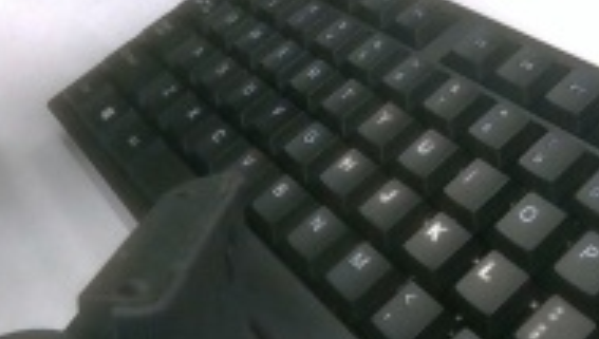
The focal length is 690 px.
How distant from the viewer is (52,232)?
0.259 m

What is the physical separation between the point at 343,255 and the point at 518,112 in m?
0.063

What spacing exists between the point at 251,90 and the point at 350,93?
3.8cm

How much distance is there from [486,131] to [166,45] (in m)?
0.142

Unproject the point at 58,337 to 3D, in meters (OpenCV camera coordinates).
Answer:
(-0.024, 0.017, 0.071)

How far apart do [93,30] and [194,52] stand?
10.0cm

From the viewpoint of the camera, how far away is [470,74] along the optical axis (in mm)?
210

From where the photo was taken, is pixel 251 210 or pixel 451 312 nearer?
pixel 451 312

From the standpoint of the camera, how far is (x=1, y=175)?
29.2 centimetres

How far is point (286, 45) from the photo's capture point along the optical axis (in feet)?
0.812

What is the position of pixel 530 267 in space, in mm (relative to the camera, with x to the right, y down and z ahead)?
(56, 24, 160)

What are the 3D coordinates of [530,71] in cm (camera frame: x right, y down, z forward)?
(6.8, -2.9, 19.6)

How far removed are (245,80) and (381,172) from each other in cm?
7.1

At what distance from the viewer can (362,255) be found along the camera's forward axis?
0.179 metres

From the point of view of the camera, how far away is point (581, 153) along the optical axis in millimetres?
172

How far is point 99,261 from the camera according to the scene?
241mm

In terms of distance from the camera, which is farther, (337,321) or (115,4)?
(115,4)

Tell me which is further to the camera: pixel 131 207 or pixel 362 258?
pixel 131 207

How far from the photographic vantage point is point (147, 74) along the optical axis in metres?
0.270

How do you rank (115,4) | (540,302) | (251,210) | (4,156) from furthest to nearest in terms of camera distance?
(115,4) > (4,156) > (251,210) > (540,302)

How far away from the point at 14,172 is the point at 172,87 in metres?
0.082

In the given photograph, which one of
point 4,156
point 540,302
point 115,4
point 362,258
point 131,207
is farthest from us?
point 115,4

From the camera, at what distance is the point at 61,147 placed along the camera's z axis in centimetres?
29.1
